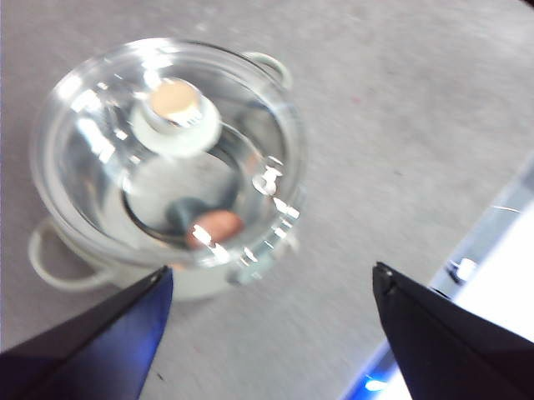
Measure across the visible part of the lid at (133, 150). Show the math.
Actual span ≈ 23.6 cm
Endpoints: (33, 145), (303, 159)
Span in pixels = √((303 - 33)² + (159 - 145)²) = 270 px
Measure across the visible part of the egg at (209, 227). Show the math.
Actual span ≈ 5.8 cm
Endpoints: (185, 236), (239, 218)
Span in pixels = √((239 - 185)² + (236 - 218)²) = 57 px
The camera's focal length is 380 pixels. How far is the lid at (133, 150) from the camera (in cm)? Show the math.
Distance = focal length × actual span / span in pixels = 380 × 23.6 / 270 = 33.2 cm
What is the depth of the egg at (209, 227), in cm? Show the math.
Distance = focal length × actual span / span in pixels = 380 × 5.8 / 57 = 38.7 cm
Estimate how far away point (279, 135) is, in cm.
39.1
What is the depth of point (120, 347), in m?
0.10
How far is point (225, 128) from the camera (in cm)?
46.1
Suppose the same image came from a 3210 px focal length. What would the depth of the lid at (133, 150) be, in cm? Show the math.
Distance = focal length × actual span / span in pixels = 3210 × 23.6 / 270 = 280.6 cm
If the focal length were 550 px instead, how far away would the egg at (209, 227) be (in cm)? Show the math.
Distance = focal length × actual span / span in pixels = 550 × 5.8 / 57 = 56.0 cm
